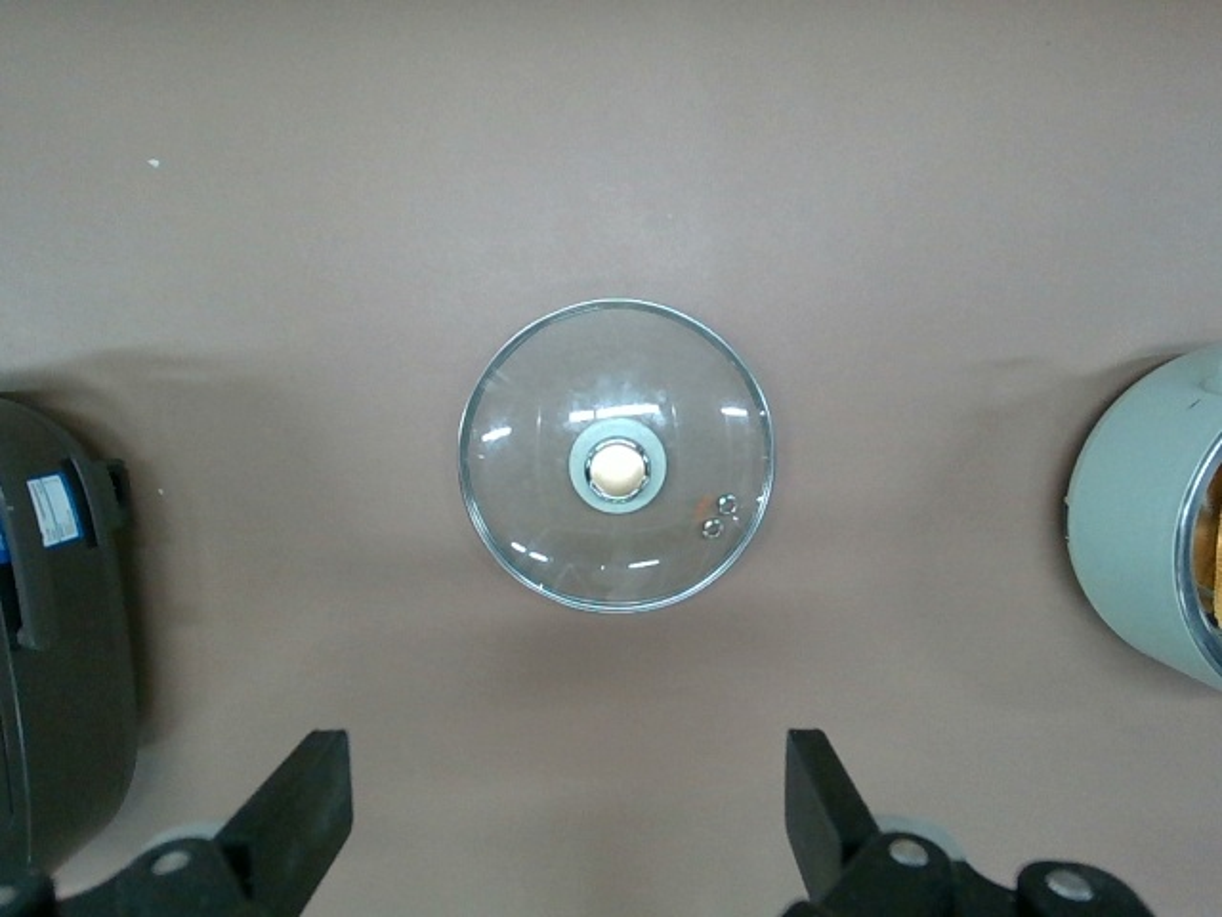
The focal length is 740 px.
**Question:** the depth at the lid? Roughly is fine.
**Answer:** 536 mm

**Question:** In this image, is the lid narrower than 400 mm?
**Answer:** yes

